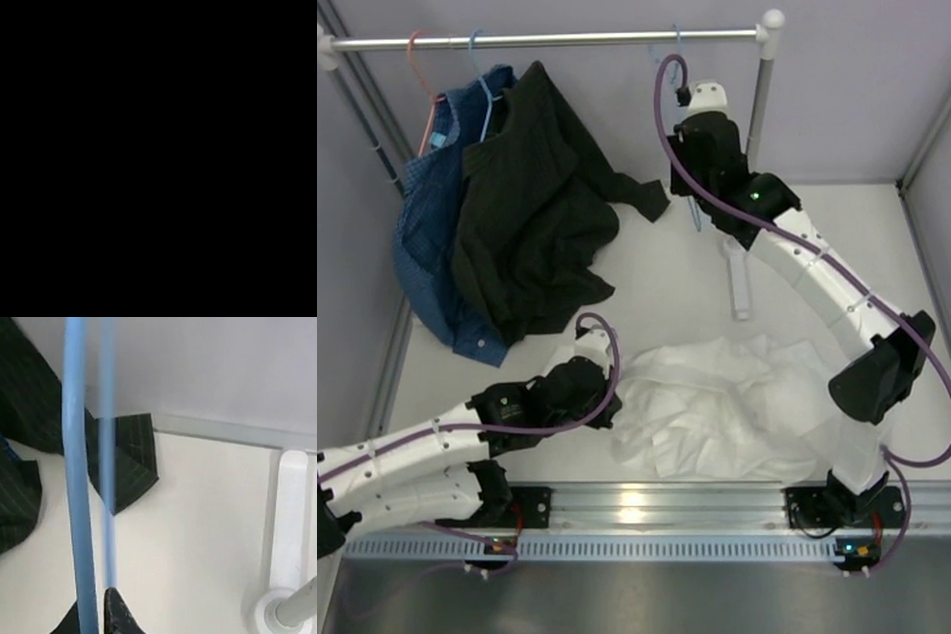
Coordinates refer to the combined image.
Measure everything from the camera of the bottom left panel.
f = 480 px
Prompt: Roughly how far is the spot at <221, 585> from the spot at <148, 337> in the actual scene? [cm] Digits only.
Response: 25.7

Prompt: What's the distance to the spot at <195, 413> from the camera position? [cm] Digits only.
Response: 57.7

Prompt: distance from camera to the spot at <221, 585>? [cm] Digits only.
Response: 48.5

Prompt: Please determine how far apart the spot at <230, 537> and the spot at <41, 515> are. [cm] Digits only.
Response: 20.6

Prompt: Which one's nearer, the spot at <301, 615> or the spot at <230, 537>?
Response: spot at <301, 615>

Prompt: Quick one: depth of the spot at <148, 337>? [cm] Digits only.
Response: 48.0

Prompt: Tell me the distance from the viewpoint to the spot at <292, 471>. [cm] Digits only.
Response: 52.6

